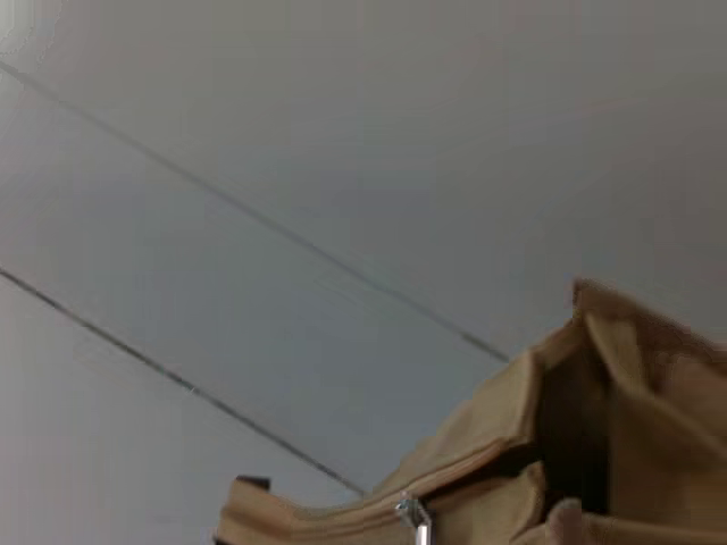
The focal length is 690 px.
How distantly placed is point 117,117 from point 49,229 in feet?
0.907

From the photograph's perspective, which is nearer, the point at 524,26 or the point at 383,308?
the point at 524,26

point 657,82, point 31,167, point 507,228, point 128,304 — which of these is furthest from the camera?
point 128,304

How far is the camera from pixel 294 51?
540 millimetres

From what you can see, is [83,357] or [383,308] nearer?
[383,308]

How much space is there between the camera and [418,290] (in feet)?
2.130

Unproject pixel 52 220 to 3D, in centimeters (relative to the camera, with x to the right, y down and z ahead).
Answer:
(-40.0, -6.7, 87.1)

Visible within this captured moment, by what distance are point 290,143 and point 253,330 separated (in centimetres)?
29.4

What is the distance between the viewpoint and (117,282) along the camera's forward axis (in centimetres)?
89.5

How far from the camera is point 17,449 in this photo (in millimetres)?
876

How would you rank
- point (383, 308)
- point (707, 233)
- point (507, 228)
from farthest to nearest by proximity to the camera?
1. point (383, 308)
2. point (507, 228)
3. point (707, 233)

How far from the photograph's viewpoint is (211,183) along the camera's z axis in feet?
2.250

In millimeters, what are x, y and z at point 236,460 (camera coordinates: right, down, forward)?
(-181, 251, 929)

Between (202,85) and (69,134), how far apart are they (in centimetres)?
22.0

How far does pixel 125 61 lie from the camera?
63.3 cm

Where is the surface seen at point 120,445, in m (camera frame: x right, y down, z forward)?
(-0.327, 0.224, 0.907)

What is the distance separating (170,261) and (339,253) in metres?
0.247

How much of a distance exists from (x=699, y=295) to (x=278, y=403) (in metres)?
0.555

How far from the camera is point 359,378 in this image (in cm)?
78.6

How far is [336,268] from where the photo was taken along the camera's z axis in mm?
682

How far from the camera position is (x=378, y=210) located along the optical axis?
0.607m

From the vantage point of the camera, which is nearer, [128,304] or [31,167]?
[31,167]

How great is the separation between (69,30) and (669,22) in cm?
51.4
